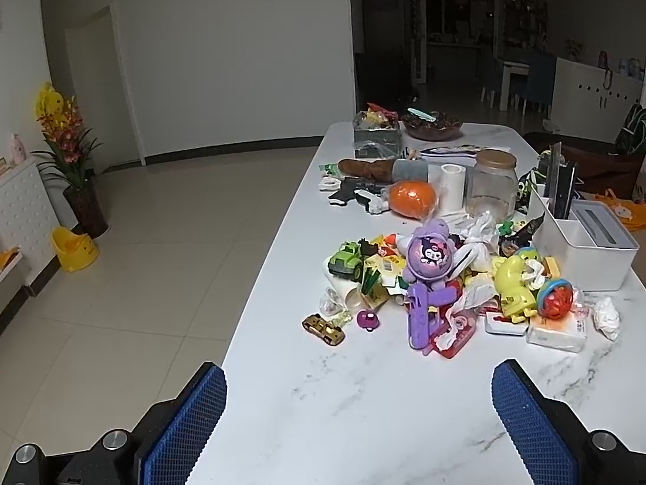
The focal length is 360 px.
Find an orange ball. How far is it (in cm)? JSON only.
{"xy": [409, 198], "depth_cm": 76.5}
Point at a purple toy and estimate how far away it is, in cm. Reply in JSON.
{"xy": [432, 248], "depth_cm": 53.3}
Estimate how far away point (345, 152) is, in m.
1.171
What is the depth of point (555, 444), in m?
0.075
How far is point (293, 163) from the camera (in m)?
3.004
